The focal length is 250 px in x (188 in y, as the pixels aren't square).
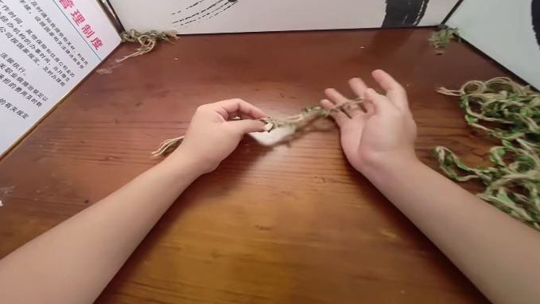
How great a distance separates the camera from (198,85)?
406 mm

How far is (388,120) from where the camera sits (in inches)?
10.91

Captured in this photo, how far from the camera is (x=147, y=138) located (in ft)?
1.115

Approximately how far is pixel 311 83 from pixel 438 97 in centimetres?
18.5

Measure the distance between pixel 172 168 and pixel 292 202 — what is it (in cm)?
13.8

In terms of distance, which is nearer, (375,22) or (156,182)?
(156,182)

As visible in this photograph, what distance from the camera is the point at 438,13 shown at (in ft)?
1.658

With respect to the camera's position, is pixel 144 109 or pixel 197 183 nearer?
pixel 197 183

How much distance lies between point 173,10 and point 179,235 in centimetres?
53.1

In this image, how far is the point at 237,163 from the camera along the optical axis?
341mm

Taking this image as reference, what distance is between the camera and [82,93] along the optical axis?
0.379 meters

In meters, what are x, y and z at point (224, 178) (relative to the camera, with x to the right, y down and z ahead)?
(-0.058, 0.041, 0.323)

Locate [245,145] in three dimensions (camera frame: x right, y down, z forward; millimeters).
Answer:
(-35, -12, 354)

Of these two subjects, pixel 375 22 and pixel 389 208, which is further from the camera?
pixel 375 22

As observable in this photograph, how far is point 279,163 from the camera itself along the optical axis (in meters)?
0.340

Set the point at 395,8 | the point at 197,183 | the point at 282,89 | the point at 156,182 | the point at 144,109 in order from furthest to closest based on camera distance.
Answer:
the point at 395,8 > the point at 282,89 > the point at 144,109 > the point at 197,183 > the point at 156,182

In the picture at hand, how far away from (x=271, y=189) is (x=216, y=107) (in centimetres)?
14.0

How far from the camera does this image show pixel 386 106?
288mm

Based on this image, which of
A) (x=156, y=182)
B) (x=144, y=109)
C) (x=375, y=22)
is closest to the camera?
(x=156, y=182)

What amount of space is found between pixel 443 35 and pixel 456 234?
1.620ft

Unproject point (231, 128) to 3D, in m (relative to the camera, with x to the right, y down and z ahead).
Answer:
(-0.041, -0.032, 0.267)

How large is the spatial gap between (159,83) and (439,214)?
0.427 meters

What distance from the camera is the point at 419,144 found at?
364 millimetres
